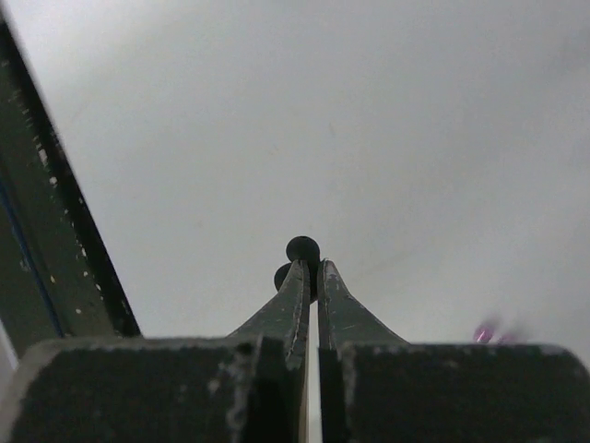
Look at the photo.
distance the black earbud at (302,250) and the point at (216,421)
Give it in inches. 4.7
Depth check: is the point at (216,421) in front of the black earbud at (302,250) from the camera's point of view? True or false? True.
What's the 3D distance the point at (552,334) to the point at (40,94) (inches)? 20.0
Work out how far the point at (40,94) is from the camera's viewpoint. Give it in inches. 15.7
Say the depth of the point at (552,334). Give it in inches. 11.6
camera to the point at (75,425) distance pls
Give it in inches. 1.2
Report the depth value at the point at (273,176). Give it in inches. 13.5
